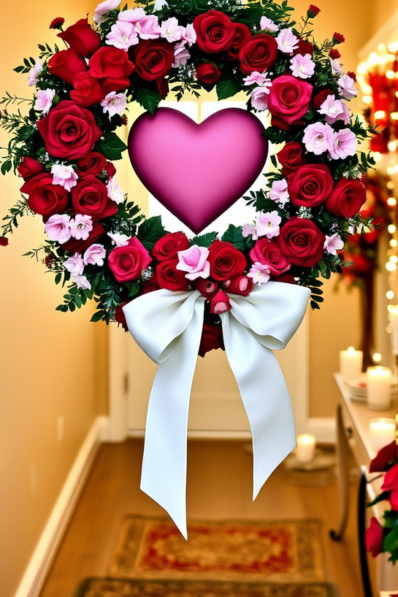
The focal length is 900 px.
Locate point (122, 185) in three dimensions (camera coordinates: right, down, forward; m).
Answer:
(-0.43, -0.64, 5.06)

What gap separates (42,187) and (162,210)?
3857mm

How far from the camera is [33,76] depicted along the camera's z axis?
1.15 metres

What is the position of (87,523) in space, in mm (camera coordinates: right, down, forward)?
(-475, 952, 3947)

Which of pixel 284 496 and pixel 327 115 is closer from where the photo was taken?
pixel 327 115

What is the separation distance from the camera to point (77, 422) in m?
4.39

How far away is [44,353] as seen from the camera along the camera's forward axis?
3.39 m

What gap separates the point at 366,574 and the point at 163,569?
1.17 metres

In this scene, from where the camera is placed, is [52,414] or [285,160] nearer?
[285,160]

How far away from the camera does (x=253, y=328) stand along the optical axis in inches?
44.5

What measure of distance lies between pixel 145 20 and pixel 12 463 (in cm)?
204

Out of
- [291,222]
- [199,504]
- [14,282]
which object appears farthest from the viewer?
[199,504]

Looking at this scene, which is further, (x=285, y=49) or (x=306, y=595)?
(x=306, y=595)

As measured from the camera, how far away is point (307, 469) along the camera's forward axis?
15.3 ft

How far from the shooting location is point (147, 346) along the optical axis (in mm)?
1107

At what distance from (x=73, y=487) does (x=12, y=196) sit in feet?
5.66

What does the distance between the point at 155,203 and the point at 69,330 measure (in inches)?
44.9

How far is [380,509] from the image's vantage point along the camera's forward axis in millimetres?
2615

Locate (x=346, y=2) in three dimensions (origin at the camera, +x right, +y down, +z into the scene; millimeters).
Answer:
(810, -1621, 4821)

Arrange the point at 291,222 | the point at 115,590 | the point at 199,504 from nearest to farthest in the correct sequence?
the point at 291,222
the point at 115,590
the point at 199,504

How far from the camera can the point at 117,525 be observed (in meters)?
3.92

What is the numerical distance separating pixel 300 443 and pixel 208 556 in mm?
1065

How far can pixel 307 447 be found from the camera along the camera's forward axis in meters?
4.52
